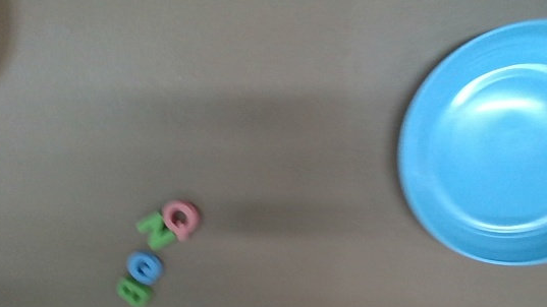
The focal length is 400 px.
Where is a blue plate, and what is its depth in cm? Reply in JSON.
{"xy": [521, 151], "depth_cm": 33.4}
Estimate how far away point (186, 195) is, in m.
0.39
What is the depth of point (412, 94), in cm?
33.6
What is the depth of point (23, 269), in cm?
43.5
